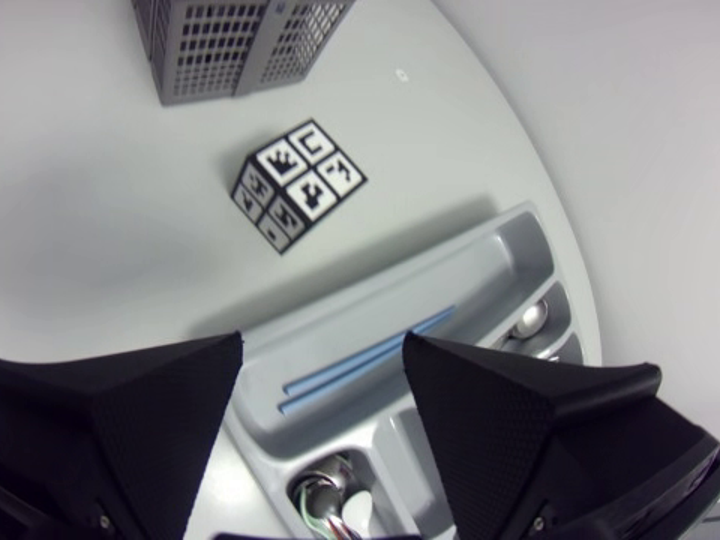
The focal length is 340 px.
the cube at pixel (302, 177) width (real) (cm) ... 7.9
